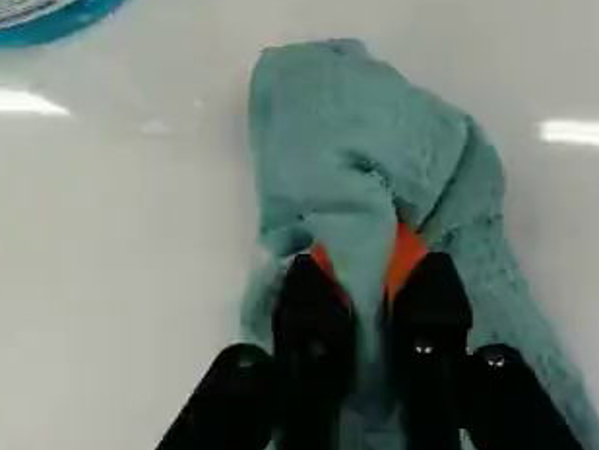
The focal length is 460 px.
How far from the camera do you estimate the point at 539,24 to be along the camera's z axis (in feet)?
0.71

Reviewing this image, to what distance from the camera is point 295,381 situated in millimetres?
117

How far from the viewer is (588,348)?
195mm

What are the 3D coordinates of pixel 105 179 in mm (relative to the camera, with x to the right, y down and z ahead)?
(-95, -24, 245)

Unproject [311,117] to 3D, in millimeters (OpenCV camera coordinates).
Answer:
(4, -36, 153)

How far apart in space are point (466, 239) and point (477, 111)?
3.50 inches

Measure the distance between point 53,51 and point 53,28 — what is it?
0.01 metres

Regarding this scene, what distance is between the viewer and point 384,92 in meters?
0.15

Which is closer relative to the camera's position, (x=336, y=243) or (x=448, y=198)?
(x=336, y=243)

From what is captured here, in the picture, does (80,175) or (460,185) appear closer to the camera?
(460,185)

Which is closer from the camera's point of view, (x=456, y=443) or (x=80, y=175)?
(x=456, y=443)

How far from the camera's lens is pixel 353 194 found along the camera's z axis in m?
0.14

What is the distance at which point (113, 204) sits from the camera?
242mm

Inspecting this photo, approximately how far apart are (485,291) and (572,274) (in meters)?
0.07

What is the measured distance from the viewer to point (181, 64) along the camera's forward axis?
0.811ft

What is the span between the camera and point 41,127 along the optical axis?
255 mm

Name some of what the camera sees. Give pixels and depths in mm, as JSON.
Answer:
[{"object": "green towel", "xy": [344, 156], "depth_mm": 145}]

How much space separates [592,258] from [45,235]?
260mm
